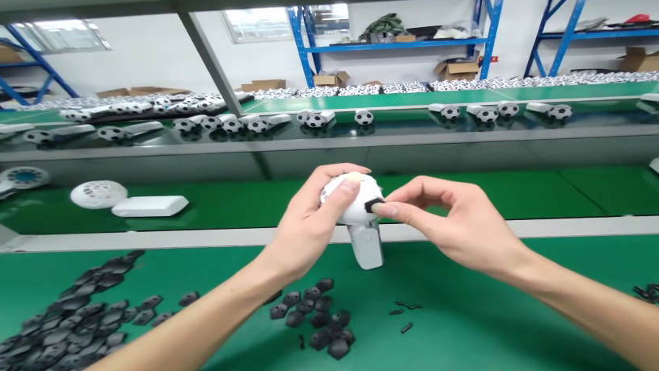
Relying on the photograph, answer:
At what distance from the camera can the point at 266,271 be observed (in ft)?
0.695

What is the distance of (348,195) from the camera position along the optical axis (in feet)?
0.669

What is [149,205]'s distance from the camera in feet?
1.663

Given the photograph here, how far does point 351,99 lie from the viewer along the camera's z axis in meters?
2.322

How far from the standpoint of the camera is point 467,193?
183 millimetres

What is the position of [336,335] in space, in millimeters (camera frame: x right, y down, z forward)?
(11, 194, 264)

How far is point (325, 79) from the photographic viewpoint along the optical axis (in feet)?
7.975

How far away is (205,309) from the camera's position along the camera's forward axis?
0.208 m

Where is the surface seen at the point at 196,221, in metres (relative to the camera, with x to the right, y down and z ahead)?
(-0.231, 0.082, 0.519)

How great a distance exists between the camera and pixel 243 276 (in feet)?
0.713

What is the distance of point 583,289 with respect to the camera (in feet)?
0.470
